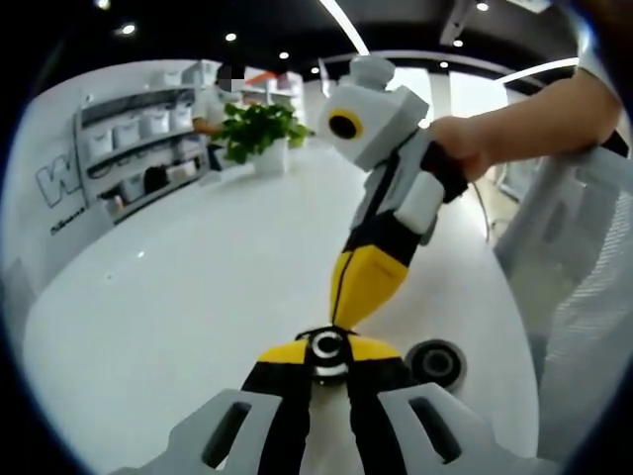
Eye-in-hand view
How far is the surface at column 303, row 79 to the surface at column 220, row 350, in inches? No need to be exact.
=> 226 inches
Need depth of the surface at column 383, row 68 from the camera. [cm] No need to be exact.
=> 11 centimetres
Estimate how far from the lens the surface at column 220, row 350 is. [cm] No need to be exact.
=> 14 centimetres
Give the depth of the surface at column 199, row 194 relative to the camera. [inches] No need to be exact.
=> 26 inches
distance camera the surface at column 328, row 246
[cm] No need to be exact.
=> 26 centimetres
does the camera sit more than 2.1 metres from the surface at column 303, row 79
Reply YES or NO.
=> YES
